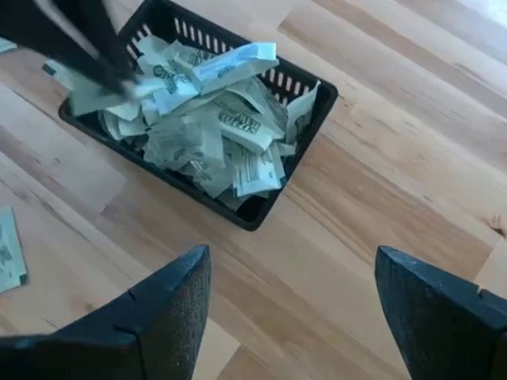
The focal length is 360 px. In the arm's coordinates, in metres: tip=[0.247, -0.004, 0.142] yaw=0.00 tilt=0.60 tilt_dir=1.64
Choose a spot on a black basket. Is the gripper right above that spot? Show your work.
Black basket: at (162, 18)
Going straight down, the gripper lands at: (291, 273)
Offset right in the image ≈ -0.093 m
Offset up in the image ≈ 0.183 m
Image right, in the arm's axes = (cos(yaw), sin(yaw)) = (cos(0.00), sin(0.00)) = (1.000, 0.000)
Image up, in the arm's axes = (-sin(yaw), cos(yaw)) = (0.000, 1.000)
Move = offset right × image right + offset up × image up = -0.093 × (1.000, 0.000) + 0.183 × (0.000, 1.000) = (-0.093, 0.183) m
Goal = tip + move = (0.247, -0.004) + (-0.093, 0.183) = (0.154, 0.179) m
Length of the move = √((-0.093)² + 0.183²) = 0.205 m
Lined up (within 0.02 m)? 0.205 ≥ 0.02, so no
